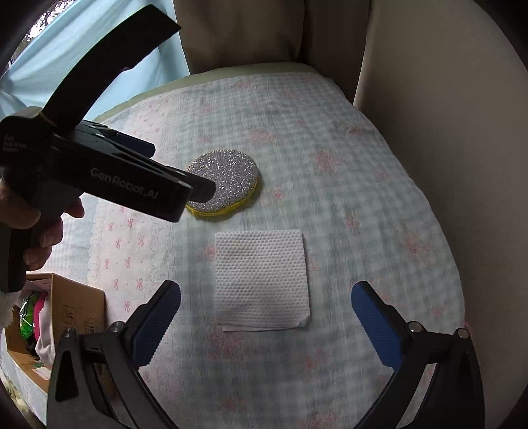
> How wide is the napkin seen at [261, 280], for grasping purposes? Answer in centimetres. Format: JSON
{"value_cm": 9.9}
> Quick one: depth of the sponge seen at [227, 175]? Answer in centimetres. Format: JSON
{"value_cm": 25.4}
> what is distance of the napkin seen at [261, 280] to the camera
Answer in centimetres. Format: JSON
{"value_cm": 20.8}
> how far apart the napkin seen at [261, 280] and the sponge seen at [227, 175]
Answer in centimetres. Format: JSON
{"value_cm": 13.9}
